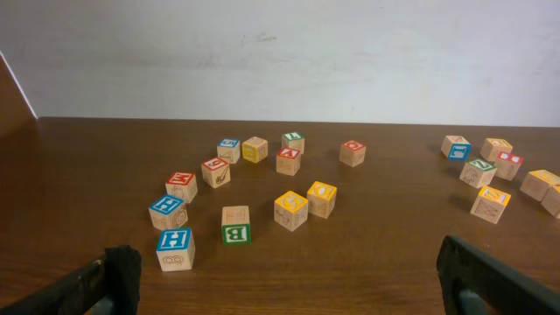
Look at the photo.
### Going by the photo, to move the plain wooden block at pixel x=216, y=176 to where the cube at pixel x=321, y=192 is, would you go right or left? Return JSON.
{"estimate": "right"}

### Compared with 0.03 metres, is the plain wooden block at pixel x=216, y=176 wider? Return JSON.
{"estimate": true}

